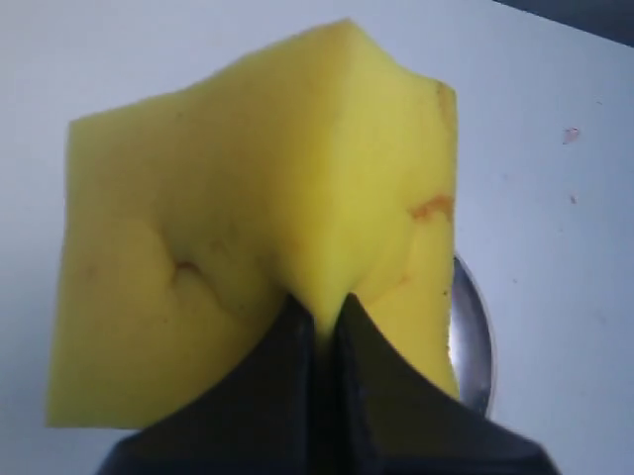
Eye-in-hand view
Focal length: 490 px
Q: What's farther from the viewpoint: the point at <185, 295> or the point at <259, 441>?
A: the point at <185, 295>
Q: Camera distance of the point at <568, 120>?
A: 48.7 centimetres
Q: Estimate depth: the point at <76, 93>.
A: 45.4 centimetres
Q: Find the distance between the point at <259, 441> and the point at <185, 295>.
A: 8.6 centimetres
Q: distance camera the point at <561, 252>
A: 43.7 centimetres
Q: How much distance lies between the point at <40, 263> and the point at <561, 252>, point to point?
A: 44.2 centimetres
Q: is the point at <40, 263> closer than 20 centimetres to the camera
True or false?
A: false
